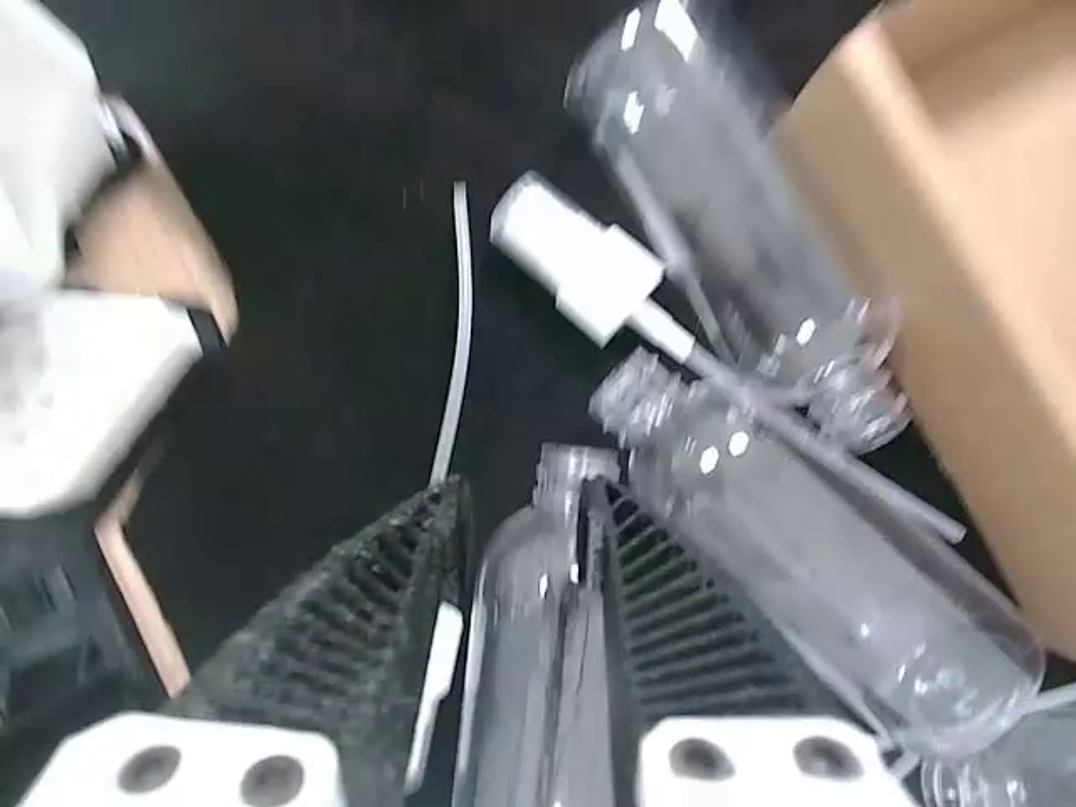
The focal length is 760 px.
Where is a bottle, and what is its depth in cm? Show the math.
Pixel: (865, 589)
Opposite edges: (627, 362), (1008, 725)
Span in pixels = sqrt((1008 - 627)**2 + (725 - 362)**2) = 526 px
True span ~ 13.0 cm
Depth = focal length * true span / span in pixels = 760 * 13.0 / 526 = 18.8 cm
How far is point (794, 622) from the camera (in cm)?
17.8
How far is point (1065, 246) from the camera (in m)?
0.208
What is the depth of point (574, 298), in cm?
18.6
